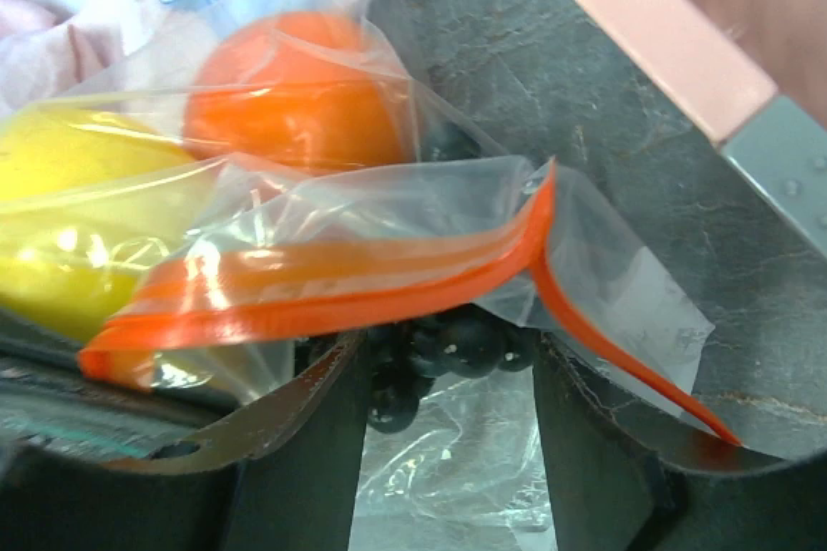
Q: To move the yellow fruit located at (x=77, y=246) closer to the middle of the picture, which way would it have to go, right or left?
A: Right.
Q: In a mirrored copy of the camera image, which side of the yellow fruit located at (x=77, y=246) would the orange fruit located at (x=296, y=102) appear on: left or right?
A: Left.
